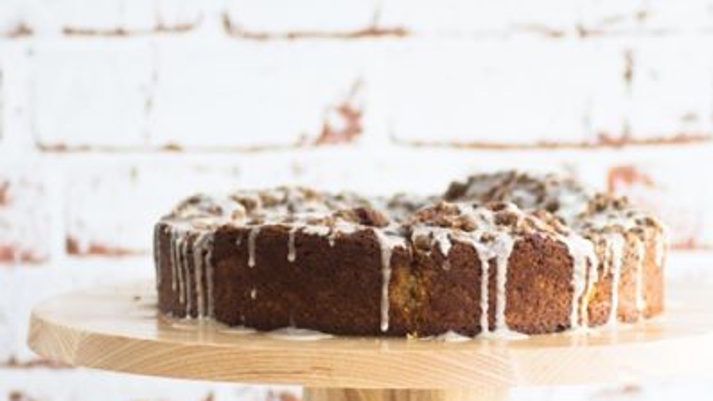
**Looking at this photo, is the cake at (413, 258) farther from the camera than point (286, 62)? Return a boolean.**
false

**Which sits closer to the camera, point (97, 342) or point (643, 400), in this frame?**
point (97, 342)

**Any idea how far the cake stand top plate at (401, 358) is from the cake at (413, 258)? Roughly is fine.**
7 centimeters

**So how far is point (573, 274) from point (643, 400)? Roughly is fine.**
37 centimeters

**What depth does the camera see the cake stand top plate at? Roughly is fine.**
115 centimeters

**distance point (286, 62) and point (97, 342)
Roughly is fine.**
41 centimeters

